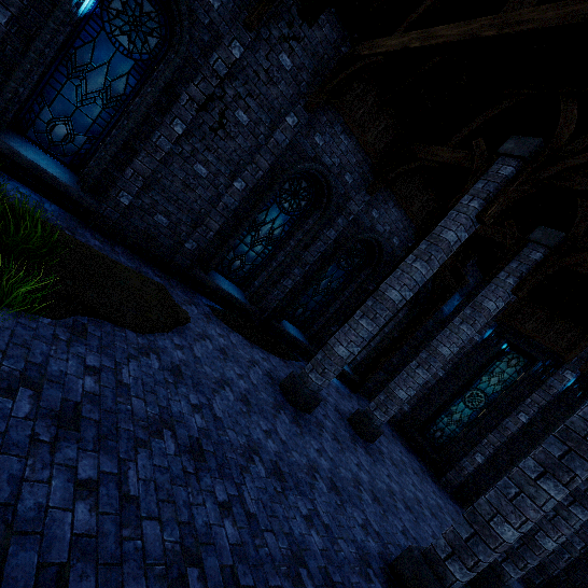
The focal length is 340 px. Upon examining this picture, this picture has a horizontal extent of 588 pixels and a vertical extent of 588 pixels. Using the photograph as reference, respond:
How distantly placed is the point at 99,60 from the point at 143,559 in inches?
327

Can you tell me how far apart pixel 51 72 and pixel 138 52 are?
5.53 ft

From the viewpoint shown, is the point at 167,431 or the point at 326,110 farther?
the point at 326,110

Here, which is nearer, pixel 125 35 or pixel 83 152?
pixel 125 35

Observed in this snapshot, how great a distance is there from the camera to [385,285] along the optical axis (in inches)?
301

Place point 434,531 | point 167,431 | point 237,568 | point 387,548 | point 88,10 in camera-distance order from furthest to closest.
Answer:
point 434,531 > point 88,10 > point 387,548 > point 167,431 > point 237,568

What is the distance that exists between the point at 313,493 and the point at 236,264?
21.6 feet

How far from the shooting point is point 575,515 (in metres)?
6.28

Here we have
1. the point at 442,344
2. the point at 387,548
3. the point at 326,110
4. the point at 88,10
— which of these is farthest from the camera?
the point at 442,344

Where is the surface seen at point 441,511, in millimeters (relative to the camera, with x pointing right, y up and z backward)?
(3970, -5915, -9283)

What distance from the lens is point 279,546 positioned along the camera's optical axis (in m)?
3.64

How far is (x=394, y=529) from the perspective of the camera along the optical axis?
20.3 feet

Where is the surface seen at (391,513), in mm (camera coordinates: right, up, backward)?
(1905, -4332, -6680)

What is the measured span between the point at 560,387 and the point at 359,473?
27.2 ft

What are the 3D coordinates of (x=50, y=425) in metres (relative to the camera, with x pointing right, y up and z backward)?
(-2.11, -1.14, -2.81)

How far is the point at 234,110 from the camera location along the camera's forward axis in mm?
7871

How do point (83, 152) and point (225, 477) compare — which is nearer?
point (225, 477)

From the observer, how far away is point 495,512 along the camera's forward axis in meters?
4.57

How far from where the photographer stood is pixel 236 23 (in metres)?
7.14

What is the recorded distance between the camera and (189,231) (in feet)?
28.3

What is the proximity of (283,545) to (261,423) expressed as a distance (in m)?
2.17

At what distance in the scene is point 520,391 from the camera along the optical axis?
1215 centimetres

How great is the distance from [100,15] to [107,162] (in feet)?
8.36
